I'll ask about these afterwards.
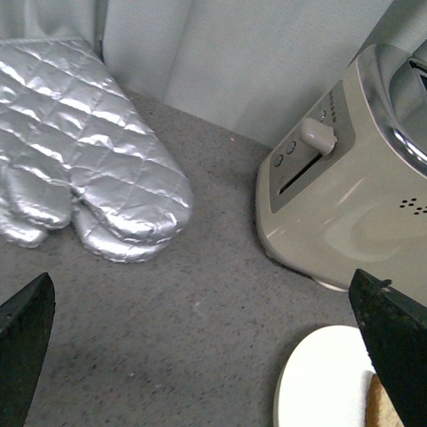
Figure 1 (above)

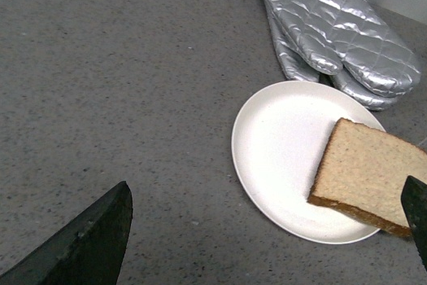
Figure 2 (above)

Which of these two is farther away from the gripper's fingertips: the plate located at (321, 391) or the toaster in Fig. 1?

the plate

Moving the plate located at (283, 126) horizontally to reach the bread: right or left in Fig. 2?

right

